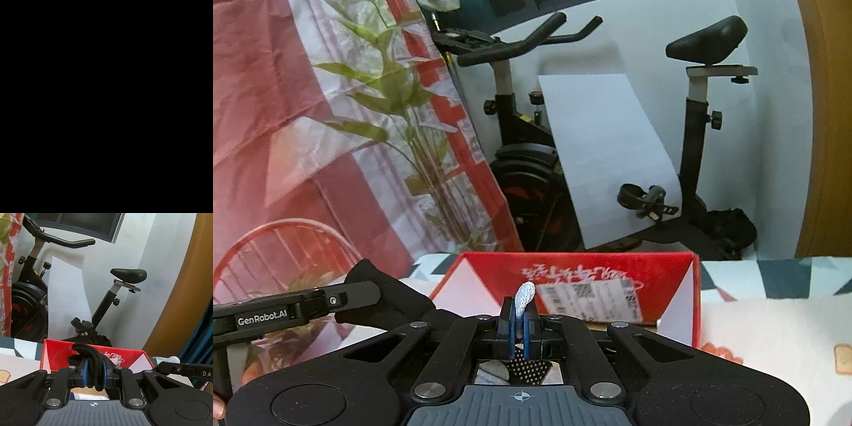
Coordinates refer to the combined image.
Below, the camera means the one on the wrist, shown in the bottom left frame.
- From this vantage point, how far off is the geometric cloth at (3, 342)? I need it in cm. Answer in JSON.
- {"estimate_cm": 40.9}
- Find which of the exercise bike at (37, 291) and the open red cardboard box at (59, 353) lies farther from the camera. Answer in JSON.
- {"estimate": "exercise bike"}
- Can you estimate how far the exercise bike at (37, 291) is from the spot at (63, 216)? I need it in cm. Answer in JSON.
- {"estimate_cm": 77.7}
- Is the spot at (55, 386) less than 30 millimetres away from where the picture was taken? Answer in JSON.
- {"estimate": false}
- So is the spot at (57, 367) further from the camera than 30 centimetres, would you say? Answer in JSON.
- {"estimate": true}
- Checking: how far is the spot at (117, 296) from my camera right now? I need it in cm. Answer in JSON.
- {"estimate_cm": 130.4}
